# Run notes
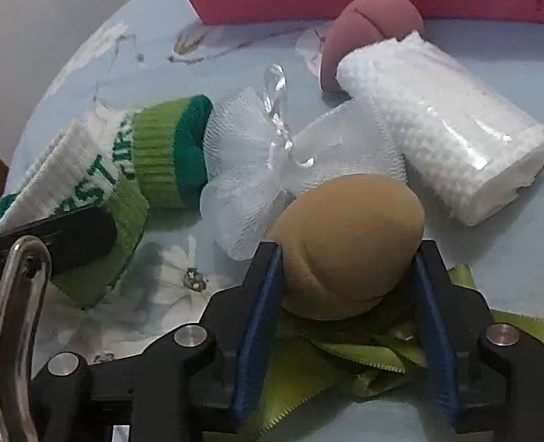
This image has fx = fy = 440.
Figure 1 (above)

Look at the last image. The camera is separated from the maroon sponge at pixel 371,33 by one hundred sixty-one millimetres.
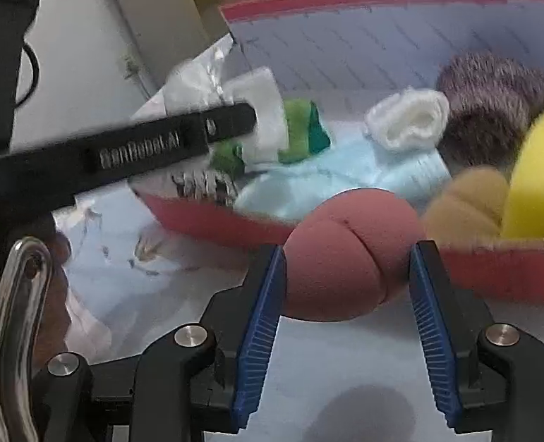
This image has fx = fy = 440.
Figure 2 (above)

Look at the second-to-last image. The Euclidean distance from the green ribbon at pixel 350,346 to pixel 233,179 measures sixty-nine millimetres.
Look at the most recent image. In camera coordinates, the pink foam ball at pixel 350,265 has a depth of one hundred twenty-four millimetres.
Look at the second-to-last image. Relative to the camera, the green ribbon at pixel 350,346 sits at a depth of one hundred sixteen millimetres.
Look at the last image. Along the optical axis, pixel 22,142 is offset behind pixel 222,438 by one thousand sixty-two millimetres.
